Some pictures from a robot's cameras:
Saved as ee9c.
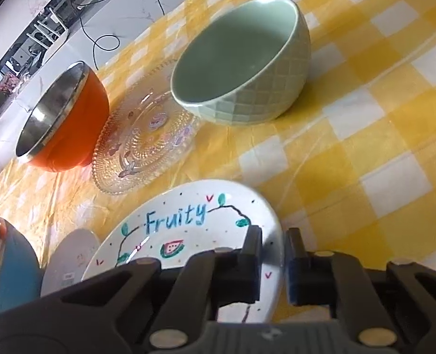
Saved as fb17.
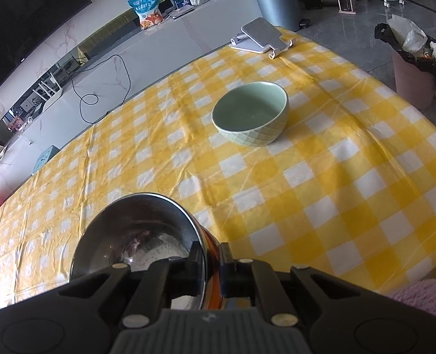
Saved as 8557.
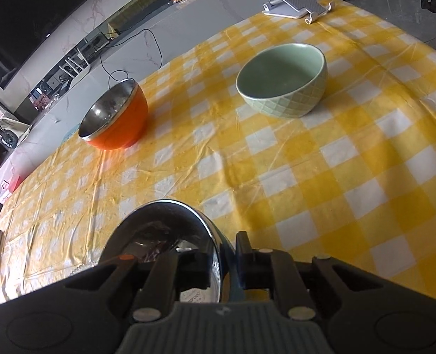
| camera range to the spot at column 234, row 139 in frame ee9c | 0.253m |
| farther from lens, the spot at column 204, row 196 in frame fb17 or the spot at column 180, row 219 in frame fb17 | the spot at column 204, row 196 in frame fb17 |
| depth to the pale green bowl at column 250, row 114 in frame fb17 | 0.343m |
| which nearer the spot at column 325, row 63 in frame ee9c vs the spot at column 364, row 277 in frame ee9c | the spot at column 364, row 277 in frame ee9c |
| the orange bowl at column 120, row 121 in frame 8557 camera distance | 0.355m |
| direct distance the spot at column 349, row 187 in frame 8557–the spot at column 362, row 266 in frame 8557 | 0.070m |
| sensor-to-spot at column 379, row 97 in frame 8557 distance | 0.233m |
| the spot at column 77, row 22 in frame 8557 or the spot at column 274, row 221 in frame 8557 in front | the spot at column 274, row 221 in frame 8557 |
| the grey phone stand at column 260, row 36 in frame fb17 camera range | 0.444m |
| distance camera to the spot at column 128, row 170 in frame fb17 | 0.411m |
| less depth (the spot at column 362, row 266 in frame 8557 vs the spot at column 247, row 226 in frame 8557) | the spot at column 362, row 266 in frame 8557 |
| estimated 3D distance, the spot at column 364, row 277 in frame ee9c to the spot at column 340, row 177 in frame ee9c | 0.112m |
